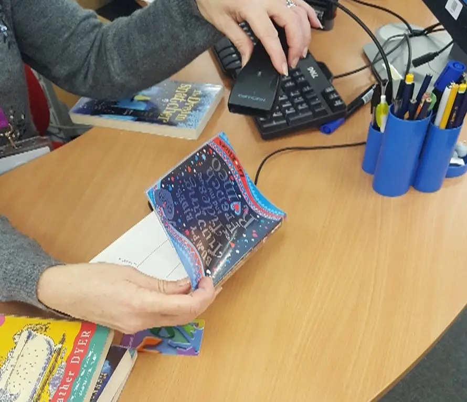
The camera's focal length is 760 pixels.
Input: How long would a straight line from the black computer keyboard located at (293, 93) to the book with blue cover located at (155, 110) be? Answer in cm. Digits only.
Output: 18.7
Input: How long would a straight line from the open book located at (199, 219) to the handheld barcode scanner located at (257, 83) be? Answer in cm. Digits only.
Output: 17.9
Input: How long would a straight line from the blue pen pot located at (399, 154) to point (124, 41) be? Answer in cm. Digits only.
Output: 40.5
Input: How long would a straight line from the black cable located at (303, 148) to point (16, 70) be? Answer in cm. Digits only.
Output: 40.3
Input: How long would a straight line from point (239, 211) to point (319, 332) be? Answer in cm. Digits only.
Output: 16.9
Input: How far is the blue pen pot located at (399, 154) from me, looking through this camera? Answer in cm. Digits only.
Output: 86.3
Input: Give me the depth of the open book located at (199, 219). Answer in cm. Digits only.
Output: 85.0
